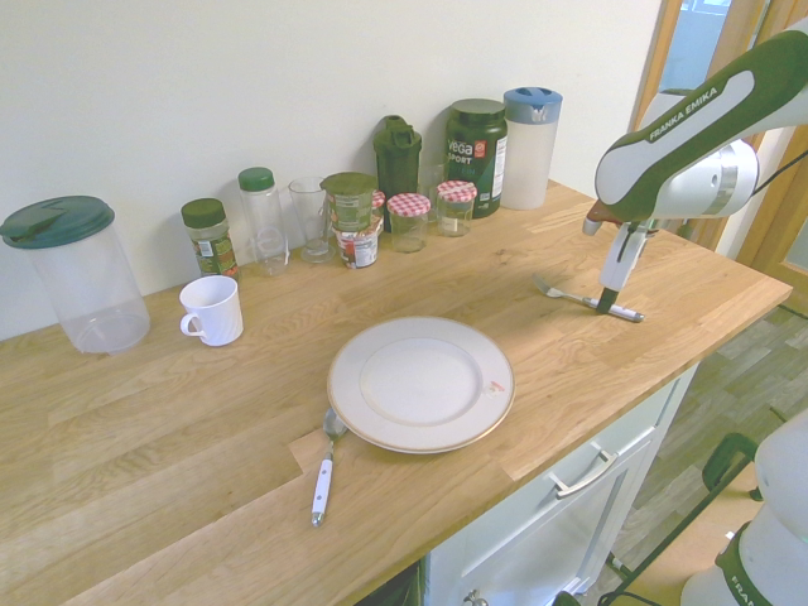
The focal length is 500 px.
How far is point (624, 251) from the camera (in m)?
0.665
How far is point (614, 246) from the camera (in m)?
0.675
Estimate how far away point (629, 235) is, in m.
0.656
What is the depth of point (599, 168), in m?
0.595
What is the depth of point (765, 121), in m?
0.426
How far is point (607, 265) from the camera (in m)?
0.686
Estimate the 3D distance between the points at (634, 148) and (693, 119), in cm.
7.5
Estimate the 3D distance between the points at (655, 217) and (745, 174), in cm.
10.0
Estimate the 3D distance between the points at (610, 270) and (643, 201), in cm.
15.8
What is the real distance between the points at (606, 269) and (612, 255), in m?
0.022
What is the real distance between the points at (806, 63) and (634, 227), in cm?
29.4
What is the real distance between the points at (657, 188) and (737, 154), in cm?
11.0
